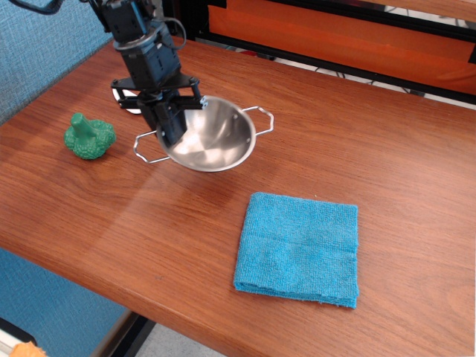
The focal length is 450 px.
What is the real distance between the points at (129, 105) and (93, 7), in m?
0.109
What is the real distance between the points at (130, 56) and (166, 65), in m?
0.035
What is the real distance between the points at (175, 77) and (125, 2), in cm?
8.1
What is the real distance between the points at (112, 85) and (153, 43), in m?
0.073
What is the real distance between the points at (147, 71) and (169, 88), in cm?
2.4
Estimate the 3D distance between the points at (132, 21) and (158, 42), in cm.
3.4
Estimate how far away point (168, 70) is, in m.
0.429
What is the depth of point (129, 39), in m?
0.394
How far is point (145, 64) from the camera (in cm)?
40.5
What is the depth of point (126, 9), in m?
0.378
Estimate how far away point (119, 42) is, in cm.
39.5
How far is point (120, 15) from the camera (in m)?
0.380
